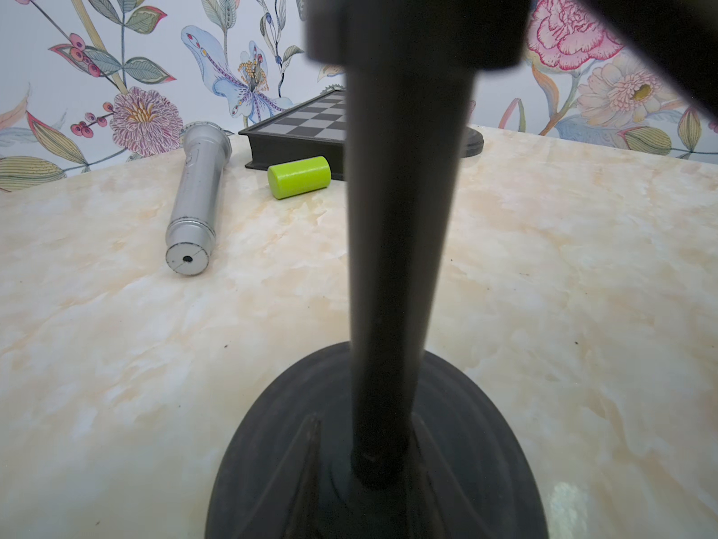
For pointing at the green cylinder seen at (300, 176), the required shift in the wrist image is up.
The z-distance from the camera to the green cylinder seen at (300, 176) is 300 mm.
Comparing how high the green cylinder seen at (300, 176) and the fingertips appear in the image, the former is higher.
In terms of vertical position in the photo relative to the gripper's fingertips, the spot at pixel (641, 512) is further down.
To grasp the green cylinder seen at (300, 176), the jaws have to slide left.
